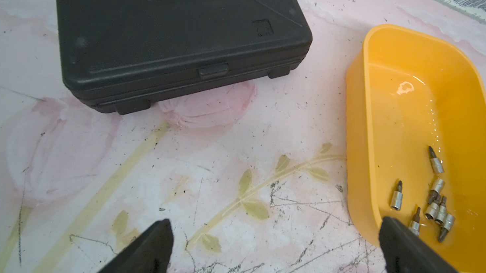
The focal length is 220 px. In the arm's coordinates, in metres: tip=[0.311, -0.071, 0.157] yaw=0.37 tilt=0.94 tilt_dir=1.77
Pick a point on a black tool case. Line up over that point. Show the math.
Black tool case: pixel (180, 12)
Where the gripper would land: (243, 227)
Error right in the image ≈ -0.078 m
Error up in the image ≈ 0.172 m
Image right, in the arm's axes = (cos(yaw), sin(yaw)) = (cos(0.37), sin(0.37)) = (0.932, 0.362)
Image up, in the arm's axes = (-sin(yaw), cos(yaw)) = (-0.362, 0.932)
Move = error right × image right + error up × image up = -0.078 × (0.932, 0.362) + 0.172 × (-0.362, 0.932) = (-0.135, 0.132) m
New position = tip + move = (0.311, -0.071) + (-0.135, 0.132) = (0.176, 0.061) m
Distance to move = √((-0.135)² + 0.132²) = 0.189 m
Lined up before the move (within 0.02 m)? 0.189 ≥ 0.02, so no
